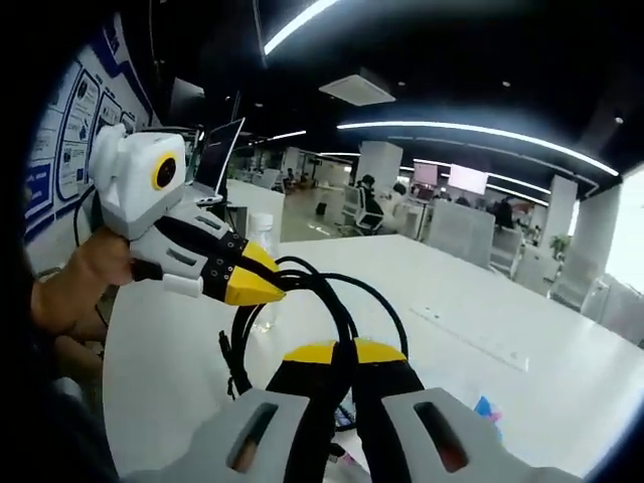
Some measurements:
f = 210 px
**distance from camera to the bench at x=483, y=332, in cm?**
About 36.1 cm.

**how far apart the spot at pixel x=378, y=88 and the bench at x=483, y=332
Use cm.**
About 341.1 cm.

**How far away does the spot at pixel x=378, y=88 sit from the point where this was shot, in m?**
About 2.582 m.

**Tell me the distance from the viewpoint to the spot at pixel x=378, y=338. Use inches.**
About 12.9 in.

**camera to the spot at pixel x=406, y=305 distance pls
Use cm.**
About 44.3 cm.

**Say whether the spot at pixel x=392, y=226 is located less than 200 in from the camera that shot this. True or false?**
True.

